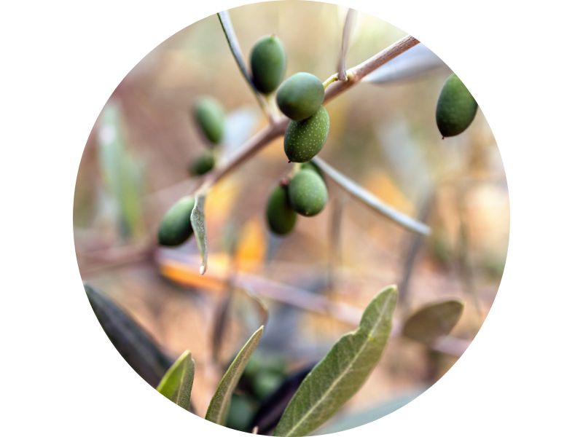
From the viewpoint of this shot, is the brown twig located at (284, 121) under 17 cm away?

No.

Let me know the depth of the olive leaf located at (120, 172). (in cm)

Looking through the camera, the olive leaf located at (120, 172) is about 38 cm away.

How far into the scene is the narrow green leaf located at (129, 338), counting from the camera? (in cm)

The distance from the camera to the narrow green leaf located at (129, 338) is 29 cm.

how far away is the olive stem located at (283, 123) from the camera in this shot
(in cm)

Relative to the camera, the olive stem located at (283, 123) sits at a depth of 28 cm.

From the camera's point of view, how much farther is the spot at (138, 97) than the spot at (482, 239)? (in cm)

The camera's distance to the spot at (138, 97) is greater than its distance to the spot at (482, 239) by 7 cm.

quick q: the spot at (153, 136) farther from cam than the unripe olive located at (455, 108)?

Yes.

What's the camera depth reading for the spot at (307, 311)? (in cm)

The z-distance from the camera to the spot at (307, 311) is 38 cm.

